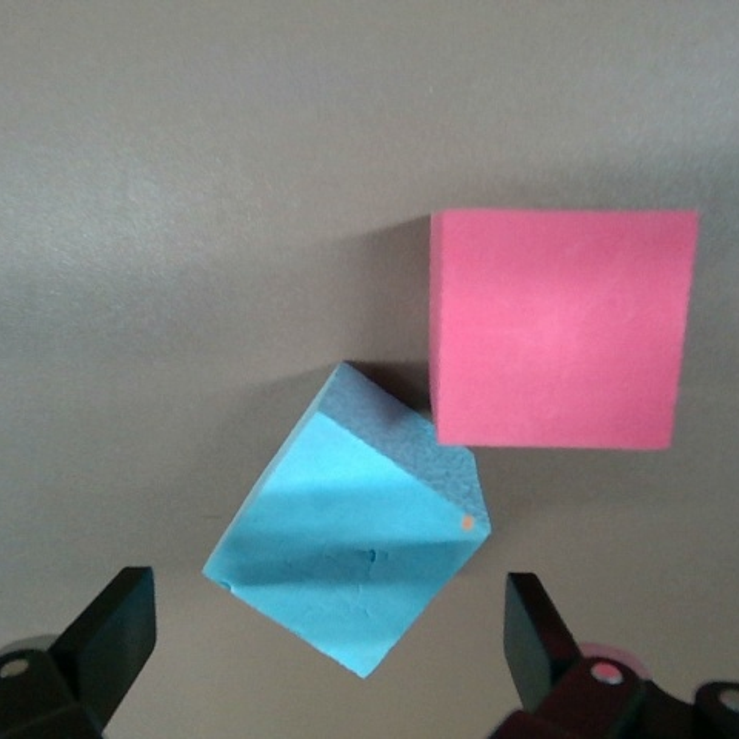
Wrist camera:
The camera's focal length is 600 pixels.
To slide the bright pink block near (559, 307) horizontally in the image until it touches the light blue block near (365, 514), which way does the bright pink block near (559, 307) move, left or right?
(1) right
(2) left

2

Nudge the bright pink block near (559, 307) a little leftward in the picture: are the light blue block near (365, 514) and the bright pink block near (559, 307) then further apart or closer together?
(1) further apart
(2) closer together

2

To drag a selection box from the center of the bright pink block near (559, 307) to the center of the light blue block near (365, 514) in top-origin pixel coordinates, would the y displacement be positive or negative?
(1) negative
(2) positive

2

